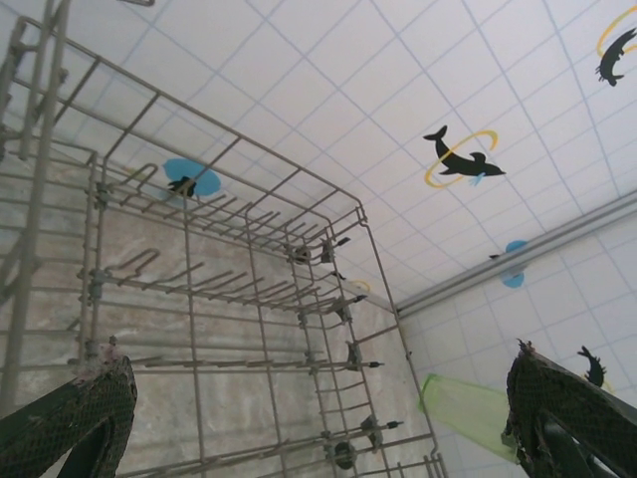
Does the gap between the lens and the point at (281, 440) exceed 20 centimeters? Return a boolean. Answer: true
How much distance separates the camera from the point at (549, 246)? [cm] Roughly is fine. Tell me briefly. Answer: The range from the camera to the point at (549, 246) is 80 centimeters.
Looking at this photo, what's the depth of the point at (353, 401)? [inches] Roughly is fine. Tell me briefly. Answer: From where the picture was taken, the point at (353, 401) is about 26 inches away.
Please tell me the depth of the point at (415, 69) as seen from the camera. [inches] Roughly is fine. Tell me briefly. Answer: From where the picture was taken, the point at (415, 69) is about 19 inches away.
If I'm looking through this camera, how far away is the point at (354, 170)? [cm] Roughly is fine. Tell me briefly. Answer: The distance from the camera to the point at (354, 170) is 62 centimeters.
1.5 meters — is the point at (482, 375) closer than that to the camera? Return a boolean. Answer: true
